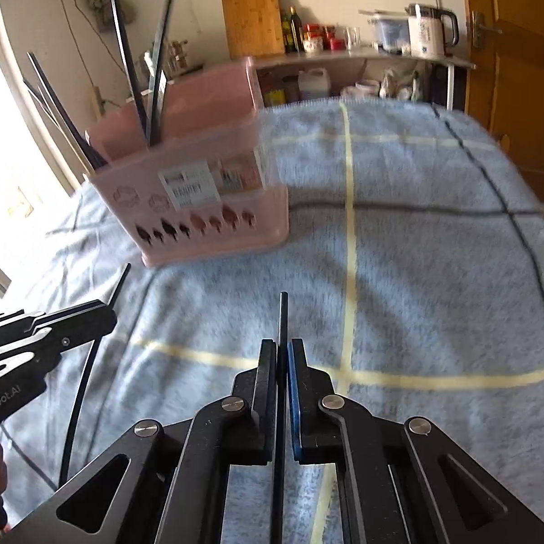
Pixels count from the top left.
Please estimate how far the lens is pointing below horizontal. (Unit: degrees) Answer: 49
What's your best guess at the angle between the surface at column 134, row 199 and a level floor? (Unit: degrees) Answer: 88
